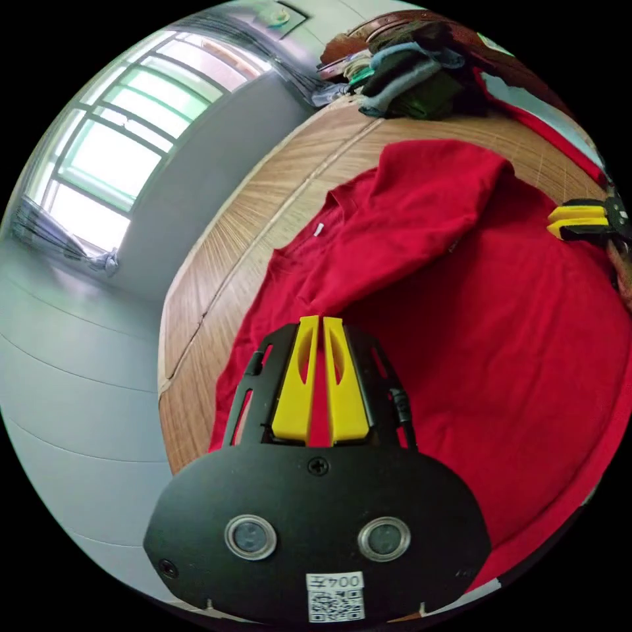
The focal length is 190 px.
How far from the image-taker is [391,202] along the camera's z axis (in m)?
0.248

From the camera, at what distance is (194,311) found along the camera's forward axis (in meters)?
0.617

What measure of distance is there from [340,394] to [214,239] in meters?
0.969

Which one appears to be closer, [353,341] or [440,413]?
[353,341]

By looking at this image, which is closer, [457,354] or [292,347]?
[292,347]

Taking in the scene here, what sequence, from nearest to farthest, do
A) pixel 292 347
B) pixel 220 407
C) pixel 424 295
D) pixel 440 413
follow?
pixel 292 347, pixel 440 413, pixel 424 295, pixel 220 407

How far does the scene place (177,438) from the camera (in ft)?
1.483

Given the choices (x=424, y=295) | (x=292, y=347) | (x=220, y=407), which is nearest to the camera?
(x=292, y=347)

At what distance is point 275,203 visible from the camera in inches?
20.09

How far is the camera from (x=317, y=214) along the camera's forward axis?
0.355 metres

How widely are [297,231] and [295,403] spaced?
39.9 cm

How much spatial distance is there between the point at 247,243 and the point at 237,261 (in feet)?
0.196

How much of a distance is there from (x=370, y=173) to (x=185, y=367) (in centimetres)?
76.1

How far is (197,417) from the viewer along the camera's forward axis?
1.340ft

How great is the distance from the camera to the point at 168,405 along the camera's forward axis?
553 mm

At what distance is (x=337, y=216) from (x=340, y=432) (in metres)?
0.359

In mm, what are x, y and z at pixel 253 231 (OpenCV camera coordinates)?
(-204, -283, 522)

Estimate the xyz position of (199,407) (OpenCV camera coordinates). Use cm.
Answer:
(-32.8, 23.4, 41.6)

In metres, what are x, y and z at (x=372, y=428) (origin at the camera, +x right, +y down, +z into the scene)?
(0.021, 0.041, 0.063)

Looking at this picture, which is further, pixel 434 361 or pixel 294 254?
pixel 294 254

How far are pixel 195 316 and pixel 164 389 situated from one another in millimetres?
381

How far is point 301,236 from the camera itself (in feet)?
1.189

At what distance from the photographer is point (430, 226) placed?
0.671 feet
